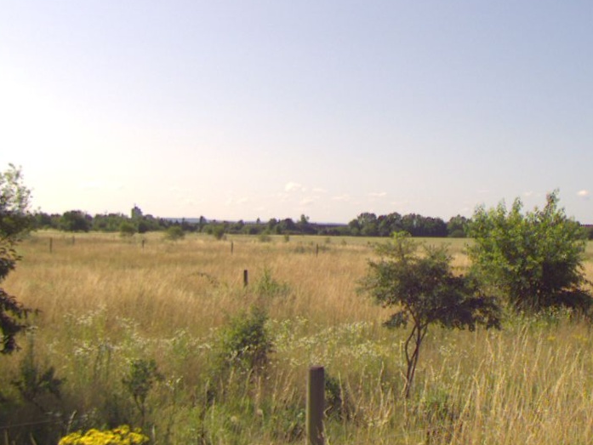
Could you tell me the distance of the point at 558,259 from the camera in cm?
2247

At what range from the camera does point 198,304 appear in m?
18.7

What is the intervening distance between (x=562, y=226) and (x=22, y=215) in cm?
1608

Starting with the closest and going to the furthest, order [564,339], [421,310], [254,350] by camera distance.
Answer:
[421,310] < [254,350] < [564,339]

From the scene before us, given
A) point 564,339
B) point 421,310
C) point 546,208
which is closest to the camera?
point 421,310

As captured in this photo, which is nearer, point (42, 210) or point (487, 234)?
point (42, 210)

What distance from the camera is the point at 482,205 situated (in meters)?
24.9

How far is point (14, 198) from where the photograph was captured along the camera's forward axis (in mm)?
13001

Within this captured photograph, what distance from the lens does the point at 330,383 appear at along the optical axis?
38.1 ft

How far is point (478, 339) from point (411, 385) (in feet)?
18.4

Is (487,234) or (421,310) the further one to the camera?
(487,234)

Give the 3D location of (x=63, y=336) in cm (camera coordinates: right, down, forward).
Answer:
(-428, 203, 1569)

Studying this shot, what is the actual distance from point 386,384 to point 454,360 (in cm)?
209

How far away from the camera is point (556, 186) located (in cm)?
2386

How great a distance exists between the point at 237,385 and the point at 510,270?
12.2 meters

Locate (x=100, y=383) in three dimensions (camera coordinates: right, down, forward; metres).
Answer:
(-2.38, 1.90, 10.37)

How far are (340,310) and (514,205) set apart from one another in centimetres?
902

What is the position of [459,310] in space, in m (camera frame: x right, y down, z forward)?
(2.23, 1.17, 11.42)

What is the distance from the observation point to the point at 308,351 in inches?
560

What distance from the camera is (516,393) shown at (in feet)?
42.1

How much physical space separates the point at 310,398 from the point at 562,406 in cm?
402

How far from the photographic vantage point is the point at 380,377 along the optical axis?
13.3m
